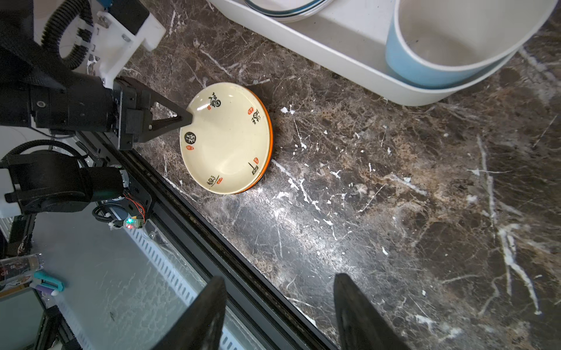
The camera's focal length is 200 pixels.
Between point (480, 28) and point (321, 226), the one closer to the camera is point (480, 28).
Ranking point (186, 291) and point (90, 14) by depth, the farther comes out as point (186, 291).
The z-distance from the camera to point (481, 313) is 20.9 centimetres.
Seen from the camera, point (431, 143) lies at a depth of 21.9 centimetres.
Point (387, 113) is at a depth of 23.3 centimetres.
Point (480, 28) and point (481, 313) are 26.3 centimetres apart.
